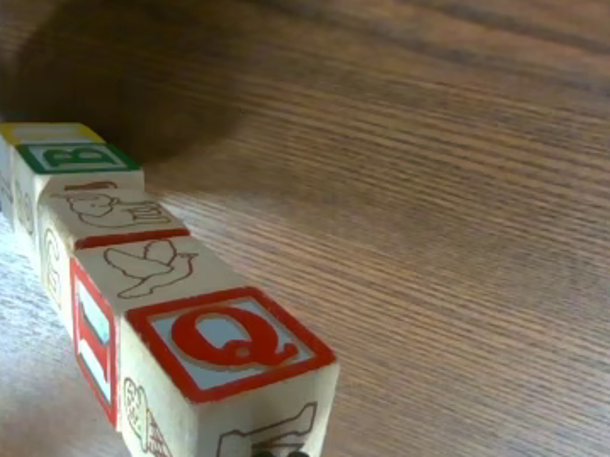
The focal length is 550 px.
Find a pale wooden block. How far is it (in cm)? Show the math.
Location: (89, 218)
Opposite edges: (40, 276), (140, 190)
Apparent span = sqrt((140 - 40)**2 + (276 - 190)**2) = 132 px
Physical span ~ 3.5 cm
Distance from the camera = focal length * physical span / apparent span = 550 * 3.5 / 132 = 14.6 cm
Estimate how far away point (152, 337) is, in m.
0.096
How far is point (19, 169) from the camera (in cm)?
16.3
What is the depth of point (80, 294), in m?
0.119
